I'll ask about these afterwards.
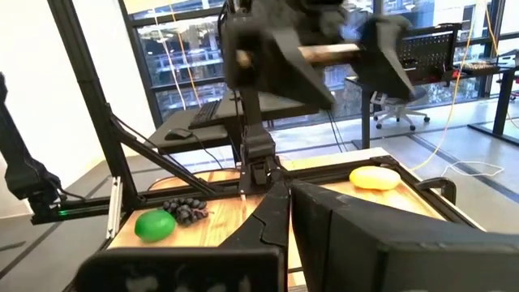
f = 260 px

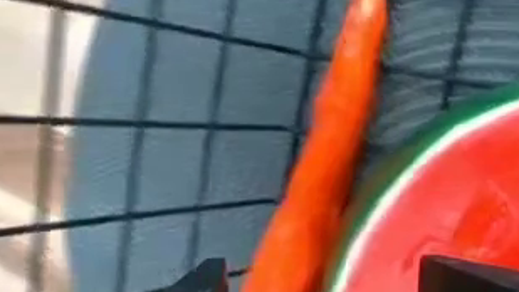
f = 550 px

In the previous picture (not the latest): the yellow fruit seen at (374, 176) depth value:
0.6 metres
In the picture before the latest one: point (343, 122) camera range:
3.6 metres
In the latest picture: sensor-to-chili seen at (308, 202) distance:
0.2 metres
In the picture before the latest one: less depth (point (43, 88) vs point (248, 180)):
point (248, 180)
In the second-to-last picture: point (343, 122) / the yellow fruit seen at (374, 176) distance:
3.2 metres
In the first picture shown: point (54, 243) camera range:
2.0 metres
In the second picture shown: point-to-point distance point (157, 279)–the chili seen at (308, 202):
0.1 metres
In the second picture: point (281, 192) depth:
0.2 metres
